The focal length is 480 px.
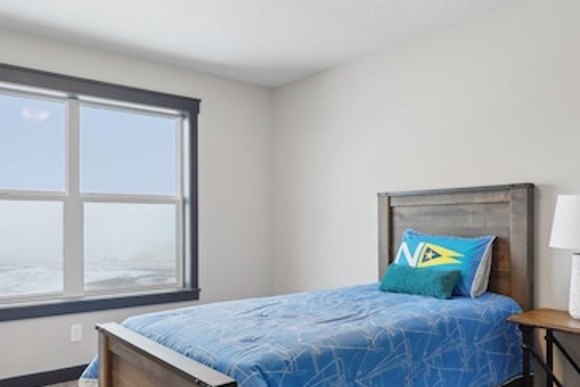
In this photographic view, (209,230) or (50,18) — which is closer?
(50,18)

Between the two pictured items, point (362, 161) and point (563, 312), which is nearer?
point (563, 312)

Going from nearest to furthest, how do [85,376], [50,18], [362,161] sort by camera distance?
1. [85,376]
2. [50,18]
3. [362,161]

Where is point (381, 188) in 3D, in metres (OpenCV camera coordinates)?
(0.71, -0.02, 3.81)

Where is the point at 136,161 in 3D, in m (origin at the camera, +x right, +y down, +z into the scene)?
(-1.29, -0.25, 4.02)

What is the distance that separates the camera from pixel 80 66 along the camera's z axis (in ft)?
12.0

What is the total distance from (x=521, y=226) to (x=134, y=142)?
295cm

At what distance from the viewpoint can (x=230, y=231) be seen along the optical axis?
4.46 m

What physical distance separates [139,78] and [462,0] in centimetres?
243

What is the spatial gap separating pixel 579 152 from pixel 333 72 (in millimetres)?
2114

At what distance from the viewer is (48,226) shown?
3505mm

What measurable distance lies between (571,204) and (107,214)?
3.16 metres

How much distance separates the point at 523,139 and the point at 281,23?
67.2 inches

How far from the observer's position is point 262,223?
15.5ft

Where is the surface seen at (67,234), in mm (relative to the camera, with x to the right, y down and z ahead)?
(-1681, 320, 3567)

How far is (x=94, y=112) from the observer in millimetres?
3807

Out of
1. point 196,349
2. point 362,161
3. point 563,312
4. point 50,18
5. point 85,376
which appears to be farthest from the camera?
point 362,161

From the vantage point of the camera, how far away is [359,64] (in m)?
4.07

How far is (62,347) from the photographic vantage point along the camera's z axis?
3.41m

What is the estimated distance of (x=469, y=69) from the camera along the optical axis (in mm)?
3307

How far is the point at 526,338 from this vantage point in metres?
2.54

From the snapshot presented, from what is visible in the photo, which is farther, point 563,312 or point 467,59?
point 467,59

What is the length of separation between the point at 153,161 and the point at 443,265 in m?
2.51
